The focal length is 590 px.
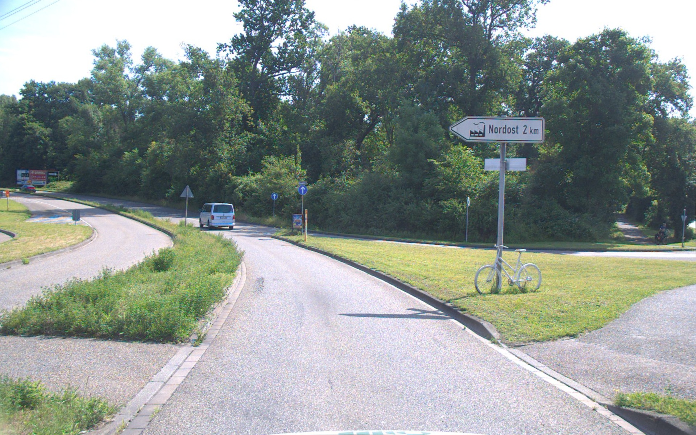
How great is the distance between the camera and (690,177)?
54793 mm

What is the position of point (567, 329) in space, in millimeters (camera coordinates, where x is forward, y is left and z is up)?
(8594, -3145, -1620)

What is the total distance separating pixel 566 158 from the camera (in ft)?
175

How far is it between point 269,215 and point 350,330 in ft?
159

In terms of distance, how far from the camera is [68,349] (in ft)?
22.1

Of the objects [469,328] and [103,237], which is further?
[103,237]

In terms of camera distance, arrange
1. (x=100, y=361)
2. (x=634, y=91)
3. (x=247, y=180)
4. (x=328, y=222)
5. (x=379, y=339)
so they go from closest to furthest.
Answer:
(x=100, y=361), (x=379, y=339), (x=634, y=91), (x=328, y=222), (x=247, y=180)

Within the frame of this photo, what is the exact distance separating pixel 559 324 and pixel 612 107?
38452 millimetres

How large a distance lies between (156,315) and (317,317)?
3243 millimetres

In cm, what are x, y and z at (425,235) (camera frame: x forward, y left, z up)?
(4296, -523, -147)

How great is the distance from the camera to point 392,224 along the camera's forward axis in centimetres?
4419

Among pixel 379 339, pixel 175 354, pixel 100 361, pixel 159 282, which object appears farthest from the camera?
pixel 159 282

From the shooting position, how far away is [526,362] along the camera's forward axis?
23.7ft

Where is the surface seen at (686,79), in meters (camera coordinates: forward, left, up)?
(51.91, -29.52, 11.40)

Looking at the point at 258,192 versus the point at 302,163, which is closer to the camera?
the point at 258,192

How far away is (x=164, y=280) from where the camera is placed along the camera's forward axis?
11.8m

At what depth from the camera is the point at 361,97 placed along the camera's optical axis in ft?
230

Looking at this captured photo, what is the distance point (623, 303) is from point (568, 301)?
99 centimetres

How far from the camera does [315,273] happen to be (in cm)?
1826

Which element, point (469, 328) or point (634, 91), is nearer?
point (469, 328)

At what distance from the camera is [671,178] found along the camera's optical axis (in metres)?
55.9

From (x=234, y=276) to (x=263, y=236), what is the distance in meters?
26.0

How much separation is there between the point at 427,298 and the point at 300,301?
2686 millimetres
